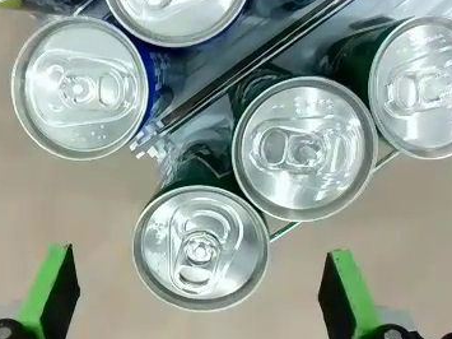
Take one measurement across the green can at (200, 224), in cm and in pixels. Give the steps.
Actual size ≈ 4.8 cm
Edge pixels: (132, 251), (250, 206)
Size in the image = √((250 - 132)² + (251 - 206)²) = 126 px
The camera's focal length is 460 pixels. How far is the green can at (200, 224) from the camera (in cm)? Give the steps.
Distance from the camera = focal length × actual size / size in the image = 460 × 4.8 / 126 = 17.5 cm
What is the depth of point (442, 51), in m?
0.147
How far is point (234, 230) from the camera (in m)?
0.163
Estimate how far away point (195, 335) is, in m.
0.328
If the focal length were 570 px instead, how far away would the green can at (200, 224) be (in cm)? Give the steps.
Distance from the camera = focal length × actual size / size in the image = 570 × 4.8 / 126 = 21.7 cm
